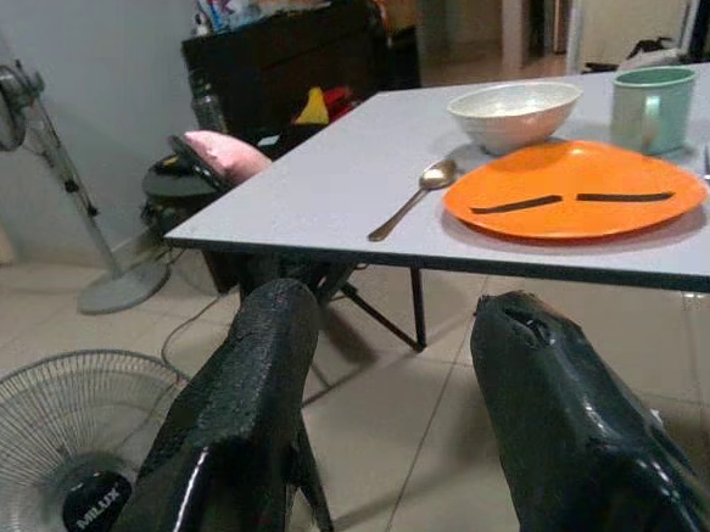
In this image, the depth of point 653,183 is roughly 18.4 inches.
Relative to the camera, point 507,101 sits at a depth of 25.8 inches.
The distance separating point 649,182 and point 671,219 is roughly 2.4 inches.
The camera's distance to point 649,182 comes out to 18.5 inches.
Point 16,436 has a depth from the camera of 26.9 inches.
The 3D distance between point 16,436 and point 155,458 comes to 31.1 inches.
In camera coordinates, point 417,435 has a depth of 43.1 inches.
When point 155,458 and point 671,219 are compared by distance to the camera, the closer is point 155,458.
